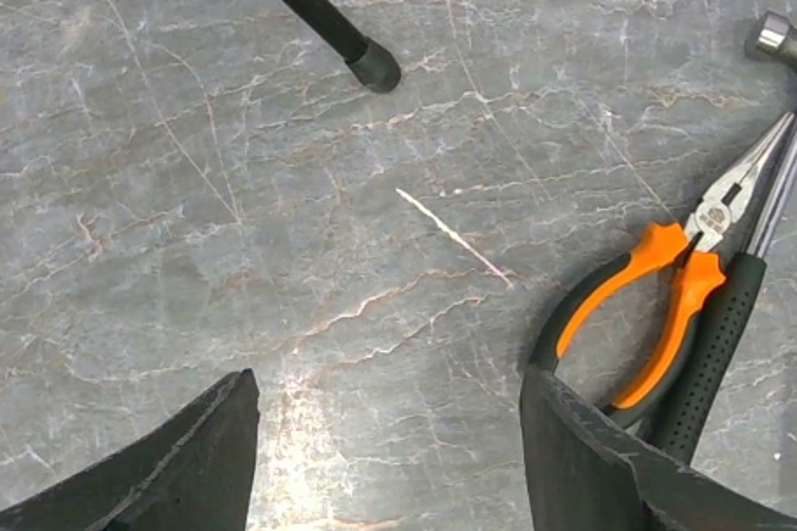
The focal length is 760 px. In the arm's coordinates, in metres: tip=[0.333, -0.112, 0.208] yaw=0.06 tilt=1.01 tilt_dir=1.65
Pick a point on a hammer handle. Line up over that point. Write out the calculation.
Hammer handle: pixel (713, 339)
Spot straight below the gripper: (411, 395)
Gap right in the picture ≈ 0.130 m
Gap up in the picture ≈ 0.023 m
Picture right, in the arm's axes = (cos(yaw), sin(yaw)) = (cos(0.06), sin(0.06)) = (0.998, 0.060)
Picture up, in the arm's axes = (-sin(yaw), cos(yaw)) = (-0.060, 0.998)
Move = gap right * picture right + gap up * picture up = 0.130 * (0.998, 0.060) + 0.023 * (-0.060, 0.998) = (0.128, 0.031) m
Target = tip + move = (0.333, -0.112) + (0.128, 0.031) = (0.461, -0.081) m
Length of the move = sqrt(0.128^2 + 0.031^2) = 0.132 m
Lined up already (within 0.02 m)? 0.132 >= 0.02, so no
